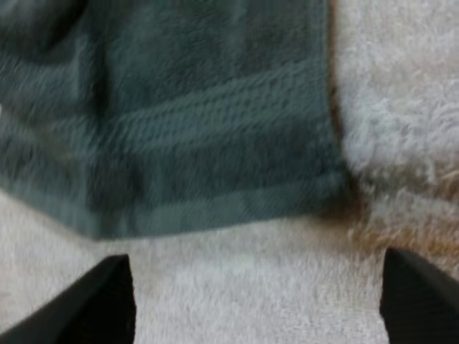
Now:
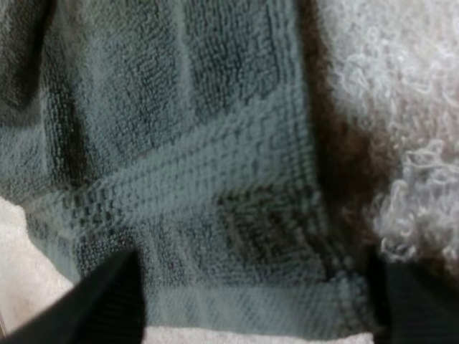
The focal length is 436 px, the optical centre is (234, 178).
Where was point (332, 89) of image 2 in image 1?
[336, 76]
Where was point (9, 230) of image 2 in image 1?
out of view
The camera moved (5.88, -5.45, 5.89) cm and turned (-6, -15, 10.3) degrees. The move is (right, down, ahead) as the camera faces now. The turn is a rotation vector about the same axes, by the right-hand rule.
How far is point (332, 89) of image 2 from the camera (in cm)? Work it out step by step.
In image 1: (336, 76)
Lens distortion: small
Corrected for the turn = (336, 76) rotated by (6, 15, -10.3) degrees = (445, -17)
Disparity in x = 445 - 332 = 113 px
Pixels from centre = 445 - 234 = 211 px
Depth = (focal length × move right - pixels from centre × move ahead) / disparity = (436 × 5.88 - 211 × 5.89) / 113 = (2563.68 - 1242.79) / 113 = 1320.89 / 113 = 11.7 cm
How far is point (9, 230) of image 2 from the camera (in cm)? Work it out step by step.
In image 1: out of view, so can't triangulate
Depth by eye ≈ 36.5 cm
